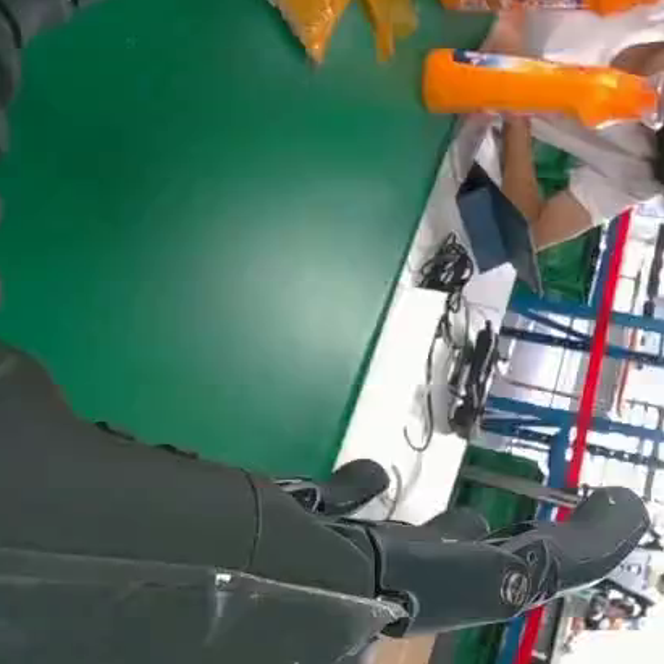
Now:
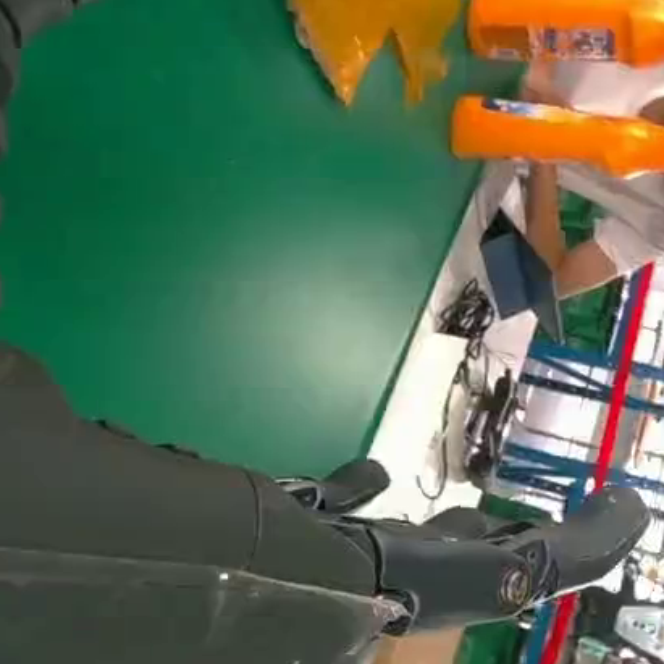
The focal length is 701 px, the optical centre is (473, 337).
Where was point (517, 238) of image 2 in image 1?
[493, 191]
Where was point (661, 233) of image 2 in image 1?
[635, 181]
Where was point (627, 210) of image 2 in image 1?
[601, 160]
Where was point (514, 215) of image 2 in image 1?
[489, 168]
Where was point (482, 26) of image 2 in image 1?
out of view
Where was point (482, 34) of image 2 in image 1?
out of view
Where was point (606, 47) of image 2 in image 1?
out of view
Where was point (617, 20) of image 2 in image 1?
out of view
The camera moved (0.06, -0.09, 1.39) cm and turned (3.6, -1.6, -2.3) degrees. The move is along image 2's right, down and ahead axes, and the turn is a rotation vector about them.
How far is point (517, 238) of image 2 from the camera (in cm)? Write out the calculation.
Same point in image 1: (493, 191)
Lens distortion: small
Without the rotation = (493, 191) rotated by (-3.6, 1.6, 2.3) degrees = (517, 238)
Parallax in x = 517 - 517 = 0 px, too small to triangulate
Depth by eye ~ 108.3 cm
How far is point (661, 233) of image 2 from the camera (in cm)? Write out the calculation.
Same point in image 1: (635, 181)
Lens distortion: small
Without the rotation = (635, 181) rotated by (-3.6, 1.6, 2.3) degrees = (659, 233)
Parallax in x = 659 - 661 = -2 px, too small to triangulate
Depth by eye ~ 125.7 cm
